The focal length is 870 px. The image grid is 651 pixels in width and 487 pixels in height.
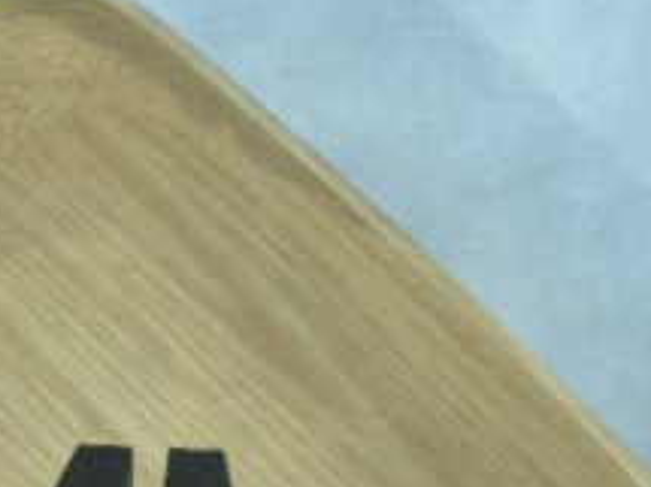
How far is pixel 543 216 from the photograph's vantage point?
0.245m

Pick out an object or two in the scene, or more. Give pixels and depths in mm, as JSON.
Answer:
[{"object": "bin", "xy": [155, 319], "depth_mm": 233}]

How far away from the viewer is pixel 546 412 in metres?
0.173

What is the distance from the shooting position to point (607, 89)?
0.834 ft

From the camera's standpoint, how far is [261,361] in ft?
0.757

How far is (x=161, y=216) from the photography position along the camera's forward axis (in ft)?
0.784

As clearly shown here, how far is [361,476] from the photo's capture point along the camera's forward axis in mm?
225

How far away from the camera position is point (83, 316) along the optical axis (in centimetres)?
23.2

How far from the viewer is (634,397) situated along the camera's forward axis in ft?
0.768
